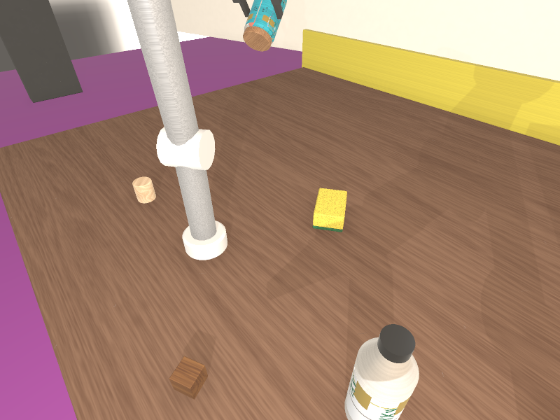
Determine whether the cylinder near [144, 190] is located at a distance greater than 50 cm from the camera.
Yes

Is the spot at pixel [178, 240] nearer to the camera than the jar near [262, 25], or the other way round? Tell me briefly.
The spot at pixel [178, 240] sits closer.

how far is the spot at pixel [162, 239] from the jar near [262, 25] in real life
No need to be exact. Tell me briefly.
~50 cm

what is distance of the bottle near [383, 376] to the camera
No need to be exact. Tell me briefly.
Depth: 30 cm.

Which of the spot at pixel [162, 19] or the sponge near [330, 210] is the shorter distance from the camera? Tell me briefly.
Looks like the spot at pixel [162, 19].

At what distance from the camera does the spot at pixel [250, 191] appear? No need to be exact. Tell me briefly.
I'd say 73 cm.

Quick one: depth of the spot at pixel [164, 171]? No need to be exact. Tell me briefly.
Somewhere near 80 cm.

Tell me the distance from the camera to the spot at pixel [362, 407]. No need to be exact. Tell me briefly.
33 cm, roughly.

